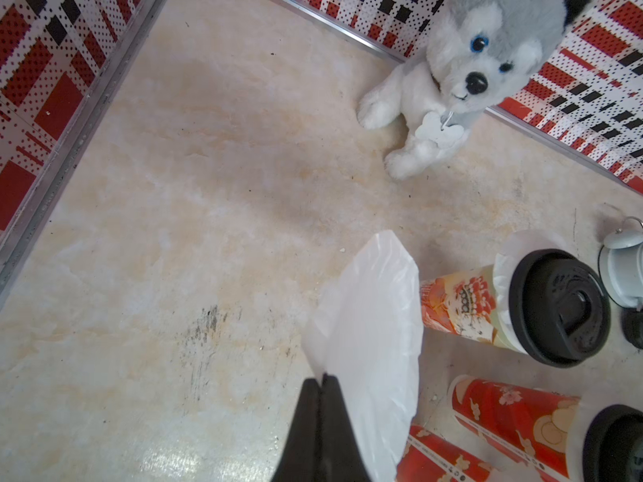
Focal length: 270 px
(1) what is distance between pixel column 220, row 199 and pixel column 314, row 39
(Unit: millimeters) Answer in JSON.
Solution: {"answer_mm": 285}
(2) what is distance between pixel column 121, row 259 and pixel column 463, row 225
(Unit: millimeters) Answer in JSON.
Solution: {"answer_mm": 468}
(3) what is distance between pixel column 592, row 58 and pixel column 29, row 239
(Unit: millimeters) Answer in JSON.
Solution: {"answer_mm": 802}
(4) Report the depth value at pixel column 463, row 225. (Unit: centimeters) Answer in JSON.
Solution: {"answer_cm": 43.5}
